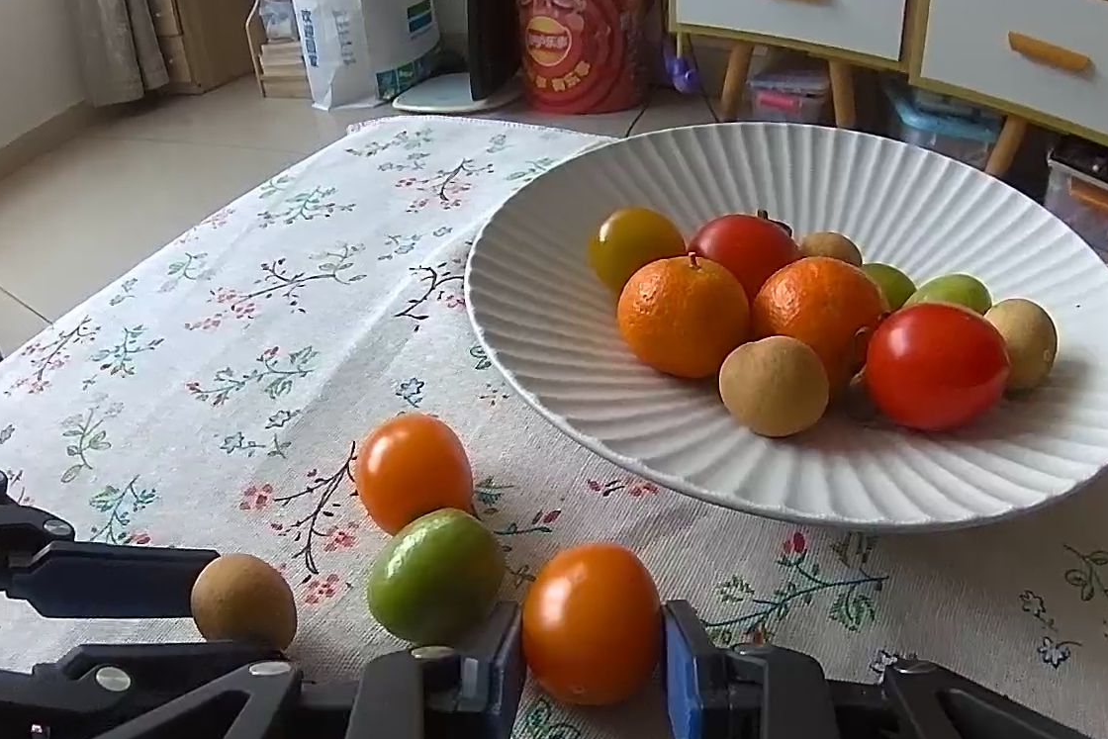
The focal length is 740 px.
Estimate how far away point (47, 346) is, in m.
0.282
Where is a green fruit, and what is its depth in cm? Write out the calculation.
Location: (434, 582)
Endpoints: (395, 635), (478, 521)
Size in pixels = sqrt((478 - 395)^2 + (635 - 521)^2) = 141 px
Real size: about 3.3 cm
Distance = focal length * real size / size in pixels = 740 * 3.3 / 141 = 17.3 cm
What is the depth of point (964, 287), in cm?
19.4
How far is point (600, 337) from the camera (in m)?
0.211
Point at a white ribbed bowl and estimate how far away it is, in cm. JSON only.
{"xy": [929, 216], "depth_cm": 24.8}
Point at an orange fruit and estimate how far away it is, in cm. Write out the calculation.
Location: (682, 310)
Endpoints: (642, 360), (724, 267)
Size in pixels = sqrt((724 - 642)^2 + (360 - 267)^2) = 124 px
Real size: about 3.4 cm
Distance = focal length * real size / size in pixels = 740 * 3.4 / 124 = 20.3 cm
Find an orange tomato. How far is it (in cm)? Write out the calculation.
Location: (594, 613)
Endpoints: (591, 543), (591, 704)
Size in pixels = 704 - 543 = 161 px
Real size: about 3.0 cm
Distance = focal length * real size / size in pixels = 740 * 3.0 / 161 = 13.8 cm
